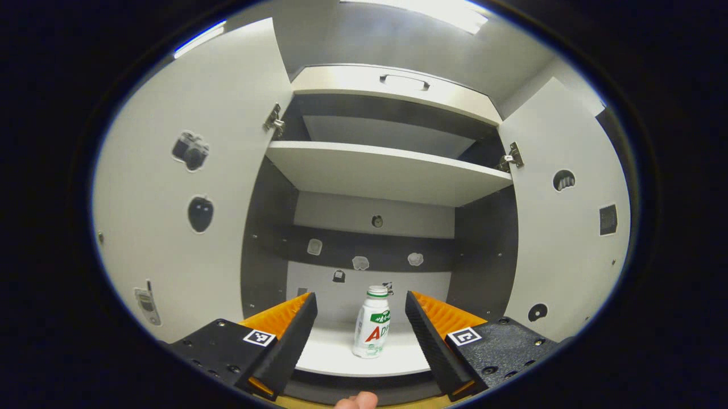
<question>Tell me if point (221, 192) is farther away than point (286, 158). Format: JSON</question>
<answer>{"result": false}</answer>
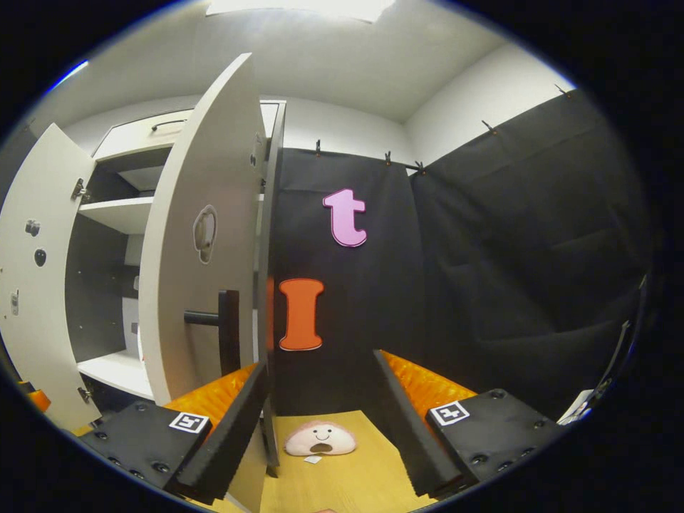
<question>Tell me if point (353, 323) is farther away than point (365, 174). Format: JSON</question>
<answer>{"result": false}</answer>
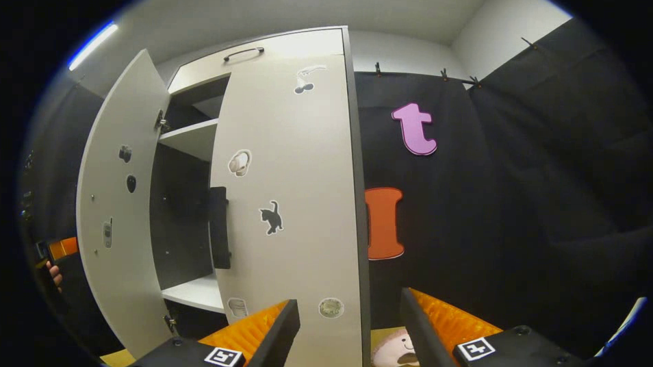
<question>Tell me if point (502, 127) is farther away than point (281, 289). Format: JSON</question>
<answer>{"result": true}</answer>
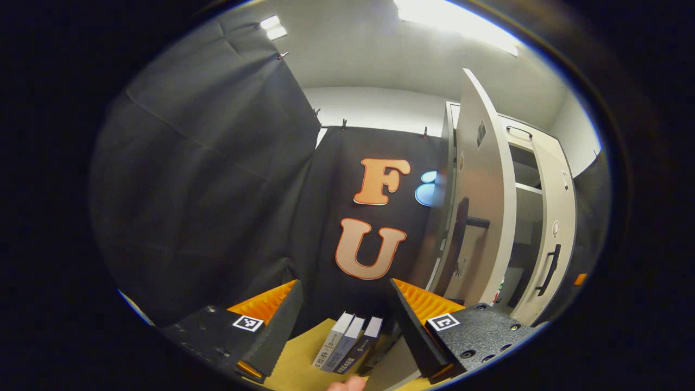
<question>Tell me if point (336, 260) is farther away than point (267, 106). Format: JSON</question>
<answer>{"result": true}</answer>
